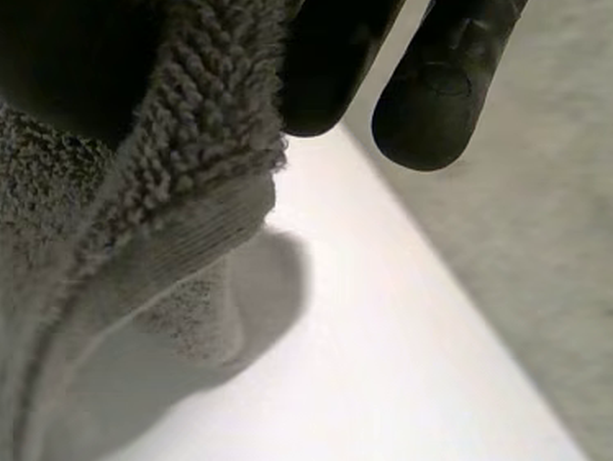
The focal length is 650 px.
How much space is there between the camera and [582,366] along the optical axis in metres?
0.69

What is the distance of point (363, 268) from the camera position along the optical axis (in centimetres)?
57.0

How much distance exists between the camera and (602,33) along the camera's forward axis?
631mm

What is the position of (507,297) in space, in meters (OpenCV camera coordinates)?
(0.204, 0.067, 0.708)

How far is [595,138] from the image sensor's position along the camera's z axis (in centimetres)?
64.9

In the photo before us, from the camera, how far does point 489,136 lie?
0.69 m

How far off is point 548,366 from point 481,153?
22.5cm

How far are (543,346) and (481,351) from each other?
8.1 cm

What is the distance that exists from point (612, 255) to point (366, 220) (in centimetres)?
23.6

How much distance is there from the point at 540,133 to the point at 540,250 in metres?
0.12

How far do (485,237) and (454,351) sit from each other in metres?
0.15

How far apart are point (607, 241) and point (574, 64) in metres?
0.17

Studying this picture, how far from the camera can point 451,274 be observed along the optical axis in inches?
28.35

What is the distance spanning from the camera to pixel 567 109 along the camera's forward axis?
2.146 feet

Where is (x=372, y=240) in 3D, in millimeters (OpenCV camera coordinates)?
(60, 8, 619)

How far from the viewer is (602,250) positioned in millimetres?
663

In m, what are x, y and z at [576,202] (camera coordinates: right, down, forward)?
(0.258, -0.029, 0.665)

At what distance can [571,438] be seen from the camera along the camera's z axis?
2.308 ft
